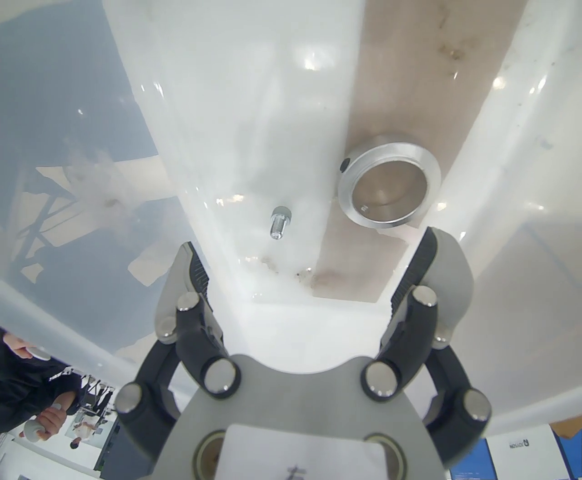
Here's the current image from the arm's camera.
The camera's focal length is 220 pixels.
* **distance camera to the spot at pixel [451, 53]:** 81 mm
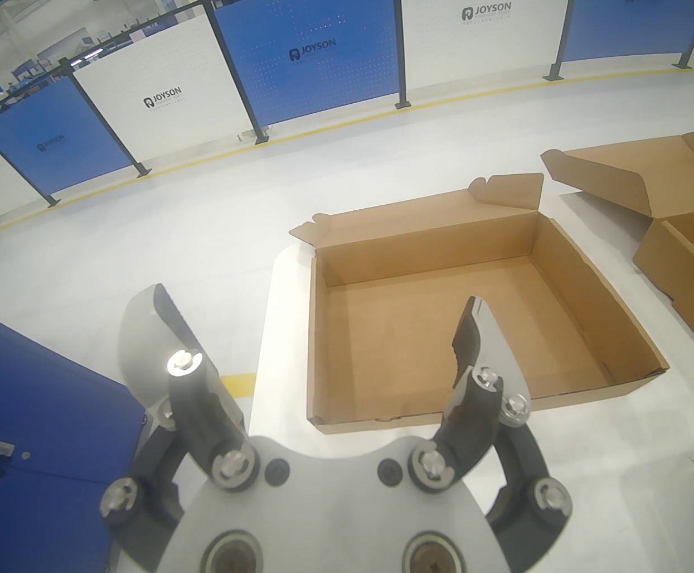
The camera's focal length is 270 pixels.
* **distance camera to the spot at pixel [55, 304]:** 1746 mm
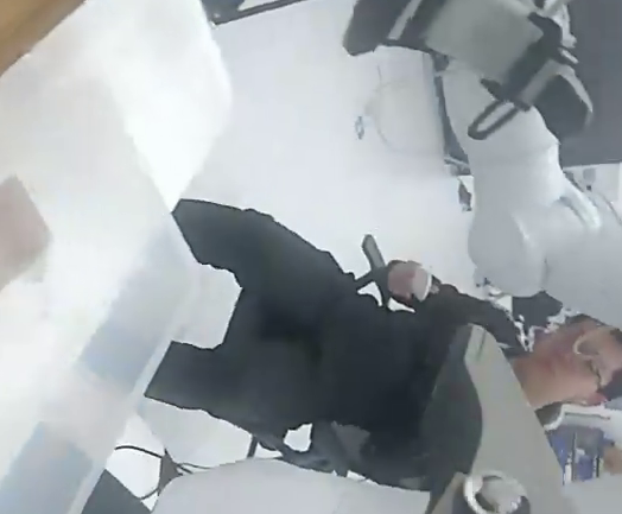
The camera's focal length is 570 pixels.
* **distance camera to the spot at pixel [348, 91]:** 3566 mm
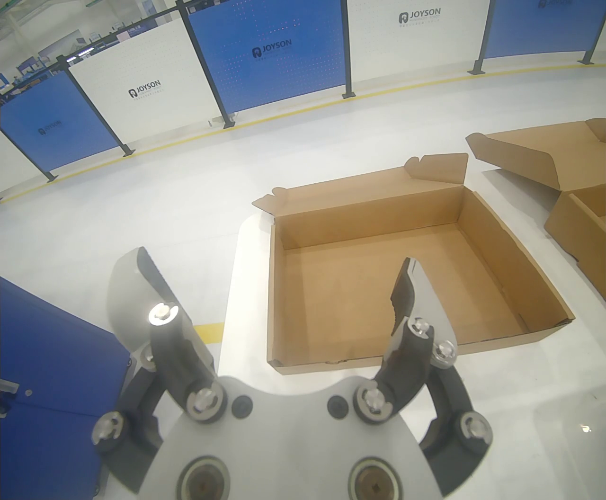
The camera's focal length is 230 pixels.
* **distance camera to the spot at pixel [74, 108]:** 2525 mm
